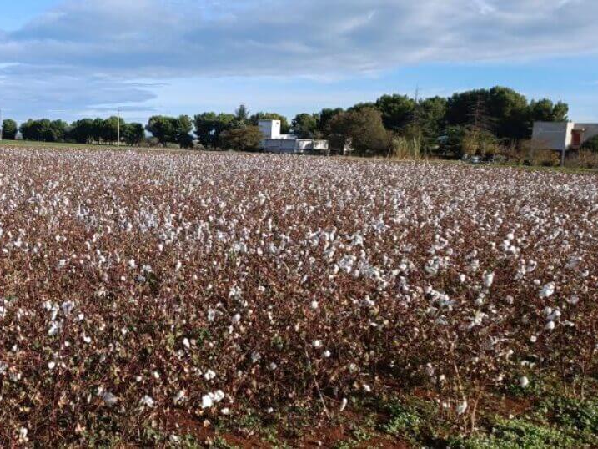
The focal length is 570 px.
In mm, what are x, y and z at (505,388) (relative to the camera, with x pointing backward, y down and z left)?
(-4414, 1259, -1582)

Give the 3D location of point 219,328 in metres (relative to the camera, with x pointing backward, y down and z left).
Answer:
(-4.26, 0.77, 0.59)

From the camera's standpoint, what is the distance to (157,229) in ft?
25.6

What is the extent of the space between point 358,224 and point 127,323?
18.0ft

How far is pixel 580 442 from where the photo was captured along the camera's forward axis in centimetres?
365

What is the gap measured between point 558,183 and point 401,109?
155ft

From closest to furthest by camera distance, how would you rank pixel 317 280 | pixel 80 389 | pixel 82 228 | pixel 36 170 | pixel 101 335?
pixel 80 389
pixel 101 335
pixel 317 280
pixel 82 228
pixel 36 170

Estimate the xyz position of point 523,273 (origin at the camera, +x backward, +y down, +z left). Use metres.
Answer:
(-5.36, 0.45, -2.09)

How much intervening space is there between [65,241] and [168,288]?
3085 millimetres

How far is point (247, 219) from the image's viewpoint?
9022mm

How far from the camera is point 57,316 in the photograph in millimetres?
4067

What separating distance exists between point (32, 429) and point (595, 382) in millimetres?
4112

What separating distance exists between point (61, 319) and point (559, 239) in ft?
22.0

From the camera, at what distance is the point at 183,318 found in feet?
14.1

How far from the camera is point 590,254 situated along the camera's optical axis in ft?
22.7

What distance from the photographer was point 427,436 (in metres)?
3.69

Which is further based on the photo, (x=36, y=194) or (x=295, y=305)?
(x=36, y=194)

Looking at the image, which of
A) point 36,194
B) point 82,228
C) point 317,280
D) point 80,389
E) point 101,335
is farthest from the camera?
point 36,194

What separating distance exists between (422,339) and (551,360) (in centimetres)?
116

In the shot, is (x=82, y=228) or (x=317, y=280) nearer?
(x=317, y=280)

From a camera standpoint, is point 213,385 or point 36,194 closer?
point 213,385

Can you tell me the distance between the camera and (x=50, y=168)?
61.5ft

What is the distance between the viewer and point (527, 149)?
3985cm
